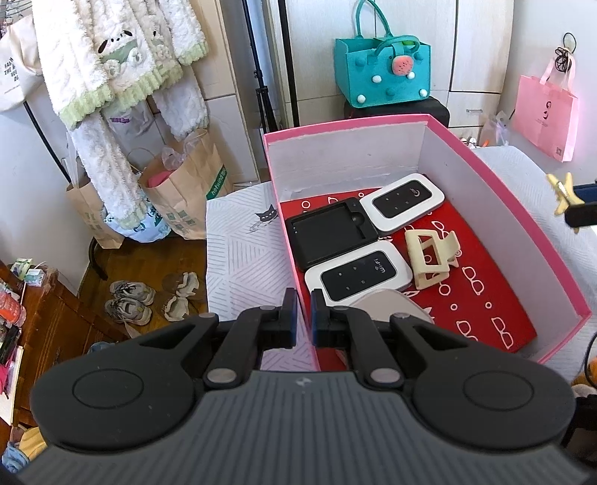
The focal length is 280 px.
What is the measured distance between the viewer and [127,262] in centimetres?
114.4

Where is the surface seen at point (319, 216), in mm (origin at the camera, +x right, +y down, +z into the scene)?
(20, -15, 306)

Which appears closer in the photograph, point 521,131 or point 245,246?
point 245,246

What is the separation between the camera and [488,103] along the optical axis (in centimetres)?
100.7

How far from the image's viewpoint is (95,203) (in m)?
0.851

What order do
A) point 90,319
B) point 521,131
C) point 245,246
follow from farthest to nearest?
point 521,131
point 90,319
point 245,246

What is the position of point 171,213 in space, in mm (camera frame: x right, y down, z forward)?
(-438, -56, 879)

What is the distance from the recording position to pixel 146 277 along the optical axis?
3.531ft

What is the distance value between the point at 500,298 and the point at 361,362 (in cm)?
23.0

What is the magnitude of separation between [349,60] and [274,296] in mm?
694

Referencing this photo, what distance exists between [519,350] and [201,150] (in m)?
0.990

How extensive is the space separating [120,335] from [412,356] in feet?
3.265

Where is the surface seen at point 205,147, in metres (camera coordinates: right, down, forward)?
(-0.339, -0.295, 0.926)

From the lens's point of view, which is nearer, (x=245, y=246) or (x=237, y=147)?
(x=245, y=246)

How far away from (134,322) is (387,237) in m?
1.031

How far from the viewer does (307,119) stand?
39.07 inches

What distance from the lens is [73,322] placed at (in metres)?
0.568

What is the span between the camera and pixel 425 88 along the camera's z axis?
775 mm

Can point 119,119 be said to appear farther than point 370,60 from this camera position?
Yes

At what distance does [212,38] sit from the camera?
790 millimetres

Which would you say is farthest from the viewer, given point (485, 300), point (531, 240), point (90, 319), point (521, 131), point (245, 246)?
point (521, 131)

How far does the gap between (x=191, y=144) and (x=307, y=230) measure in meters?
0.765

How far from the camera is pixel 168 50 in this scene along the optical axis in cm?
62.5
